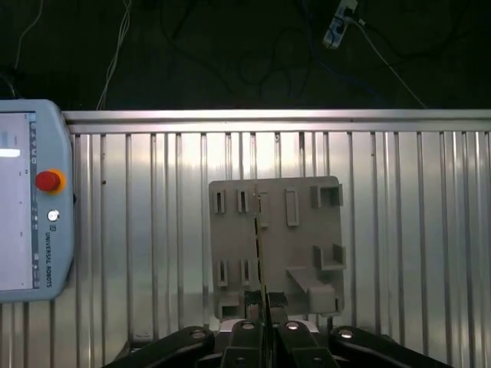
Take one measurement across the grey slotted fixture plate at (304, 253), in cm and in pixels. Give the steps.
True size ≈ 20.4 cm
Edges: (212, 250), (341, 245)
Size in pixels = √((341 − 212)² + (250 − 245)²) = 129 px
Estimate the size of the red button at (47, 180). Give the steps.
True size ≈ 2.8 cm
Edges: (47, 171), (47, 191)
Size in pixels = 191 − 171 = 20 px
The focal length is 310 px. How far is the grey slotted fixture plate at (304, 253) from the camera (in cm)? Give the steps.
Depth = focal length × true size ÷ size in pixels = 310 × 20.4 ÷ 129 = 49.0 cm
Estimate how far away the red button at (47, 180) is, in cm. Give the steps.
Depth = focal length × true size ÷ size in pixels = 310 × 2.8 ÷ 20 = 43.4 cm
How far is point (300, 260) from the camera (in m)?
0.478
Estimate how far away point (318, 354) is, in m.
0.091
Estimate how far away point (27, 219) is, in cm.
44.0
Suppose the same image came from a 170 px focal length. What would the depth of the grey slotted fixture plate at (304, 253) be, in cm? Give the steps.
Depth = focal length × true size ÷ size in pixels = 170 × 20.4 ÷ 129 = 26.9 cm
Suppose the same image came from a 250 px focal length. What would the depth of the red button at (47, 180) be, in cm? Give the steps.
Depth = focal length × true size ÷ size in pixels = 250 × 2.8 ÷ 20 = 35.0 cm
